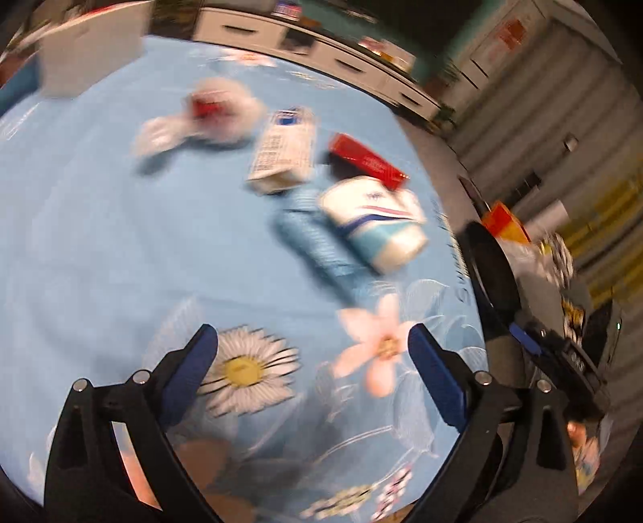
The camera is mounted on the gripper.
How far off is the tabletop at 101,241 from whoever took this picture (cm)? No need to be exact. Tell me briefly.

The distance between the lens and the tabletop at 101,241 is 13 cm.

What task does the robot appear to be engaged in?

The robot appears to be reaching towards a table to pick up or sort small packaged items.

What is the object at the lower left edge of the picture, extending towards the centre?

A black gripper finger with a blue pad

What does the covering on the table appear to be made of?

Fabric or flexible plastic

